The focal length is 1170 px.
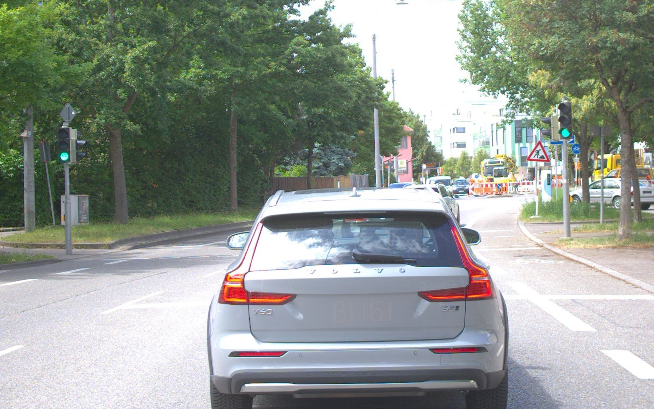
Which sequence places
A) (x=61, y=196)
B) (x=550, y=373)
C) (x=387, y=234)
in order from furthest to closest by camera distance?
1. (x=61, y=196)
2. (x=550, y=373)
3. (x=387, y=234)

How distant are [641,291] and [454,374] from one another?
10217mm

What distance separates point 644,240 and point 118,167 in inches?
1082

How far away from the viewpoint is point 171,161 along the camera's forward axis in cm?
5351

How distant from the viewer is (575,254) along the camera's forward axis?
75.3 feet

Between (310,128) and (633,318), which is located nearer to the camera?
(633,318)

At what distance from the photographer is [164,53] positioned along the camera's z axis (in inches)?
1332

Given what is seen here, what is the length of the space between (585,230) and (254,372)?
84.0ft

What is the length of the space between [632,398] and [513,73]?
31229 millimetres

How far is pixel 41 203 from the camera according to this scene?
36.1 metres

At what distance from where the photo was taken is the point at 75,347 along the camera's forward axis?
1181 cm

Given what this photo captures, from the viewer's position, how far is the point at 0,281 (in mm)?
22087

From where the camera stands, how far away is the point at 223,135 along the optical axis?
57157mm

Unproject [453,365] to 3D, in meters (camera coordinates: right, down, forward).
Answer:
(0.70, 0.89, 6.36)

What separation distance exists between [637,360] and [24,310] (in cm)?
913

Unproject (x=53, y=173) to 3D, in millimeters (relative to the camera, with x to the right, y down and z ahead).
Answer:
(-10169, -978, 43710)

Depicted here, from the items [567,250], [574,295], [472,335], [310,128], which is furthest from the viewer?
[310,128]

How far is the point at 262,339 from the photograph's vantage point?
21.4 ft

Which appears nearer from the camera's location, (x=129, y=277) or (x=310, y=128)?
(x=129, y=277)

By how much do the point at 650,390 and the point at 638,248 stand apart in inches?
628

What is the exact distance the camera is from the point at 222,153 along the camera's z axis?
56915mm

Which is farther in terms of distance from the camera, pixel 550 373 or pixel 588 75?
pixel 588 75

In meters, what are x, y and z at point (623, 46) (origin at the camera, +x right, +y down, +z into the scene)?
(5.82, -2.98, 22.76)
